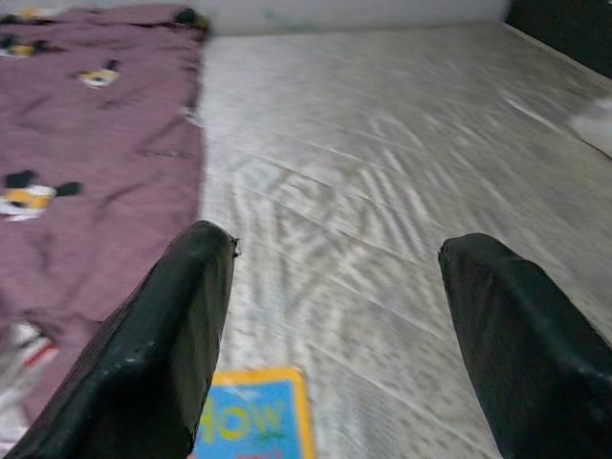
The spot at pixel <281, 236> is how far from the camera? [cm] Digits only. 62.5
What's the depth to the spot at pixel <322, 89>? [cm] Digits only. 102.6
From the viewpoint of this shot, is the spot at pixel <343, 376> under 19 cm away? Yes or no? No
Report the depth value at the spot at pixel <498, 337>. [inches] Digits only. 3.0
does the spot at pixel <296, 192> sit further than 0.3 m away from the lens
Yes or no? Yes
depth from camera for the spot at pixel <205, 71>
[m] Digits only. 1.103
